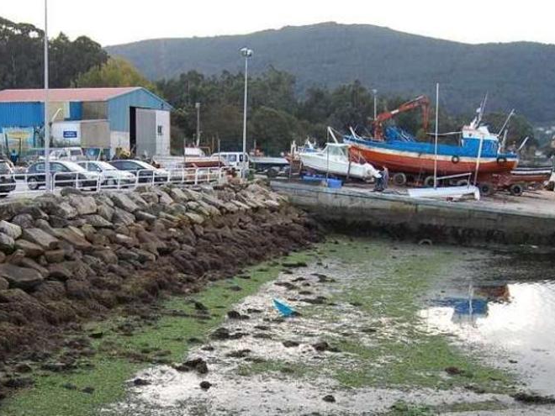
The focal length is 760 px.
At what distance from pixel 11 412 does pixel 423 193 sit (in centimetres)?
2524

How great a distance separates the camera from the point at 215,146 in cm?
7207

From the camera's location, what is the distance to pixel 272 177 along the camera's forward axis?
39209 millimetres

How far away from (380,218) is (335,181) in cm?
516

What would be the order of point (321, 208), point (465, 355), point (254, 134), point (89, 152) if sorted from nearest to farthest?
1. point (465, 355)
2. point (321, 208)
3. point (89, 152)
4. point (254, 134)

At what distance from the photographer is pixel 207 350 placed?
482 inches

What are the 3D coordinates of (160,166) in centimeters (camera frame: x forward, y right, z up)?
(3761, -580, 204)

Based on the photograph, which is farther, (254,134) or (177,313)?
(254,134)

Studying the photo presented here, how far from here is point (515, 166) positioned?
3734 cm

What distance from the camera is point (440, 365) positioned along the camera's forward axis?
39.4ft

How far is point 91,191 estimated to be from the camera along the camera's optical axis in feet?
73.8

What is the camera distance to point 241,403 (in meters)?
9.88

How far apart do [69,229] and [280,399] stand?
338 inches

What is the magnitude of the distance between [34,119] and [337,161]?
24552 millimetres

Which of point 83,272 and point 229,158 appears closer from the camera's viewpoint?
point 83,272

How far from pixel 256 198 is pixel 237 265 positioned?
29.3 feet

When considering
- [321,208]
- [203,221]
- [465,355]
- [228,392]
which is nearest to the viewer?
[228,392]

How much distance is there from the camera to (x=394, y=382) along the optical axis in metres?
11.0

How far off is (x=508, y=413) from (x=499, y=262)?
15192 mm

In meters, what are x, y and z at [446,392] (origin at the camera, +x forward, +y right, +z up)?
(10.66, 2.40, -2.61)

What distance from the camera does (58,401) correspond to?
9619 mm

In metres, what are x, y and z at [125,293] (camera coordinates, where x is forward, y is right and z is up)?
(15.22, -3.03, -1.71)
